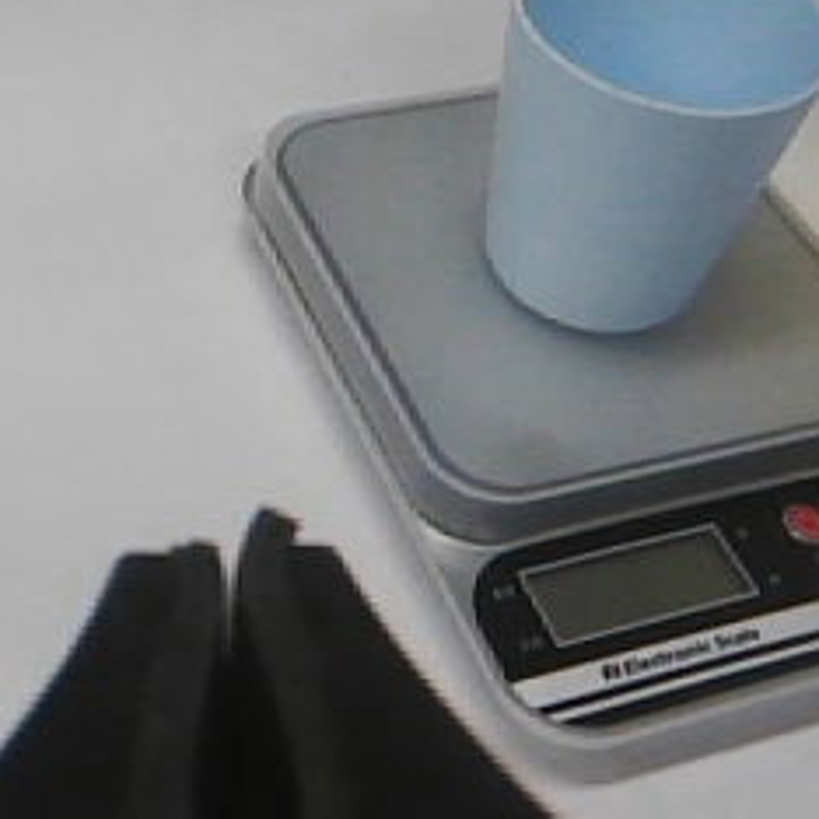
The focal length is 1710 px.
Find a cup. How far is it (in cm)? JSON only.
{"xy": [666, 61], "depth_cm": 44.0}
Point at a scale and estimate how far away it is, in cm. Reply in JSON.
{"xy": [698, 533], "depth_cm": 41.9}
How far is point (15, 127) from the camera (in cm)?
53.9
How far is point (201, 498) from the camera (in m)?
0.439
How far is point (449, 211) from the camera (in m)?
0.474
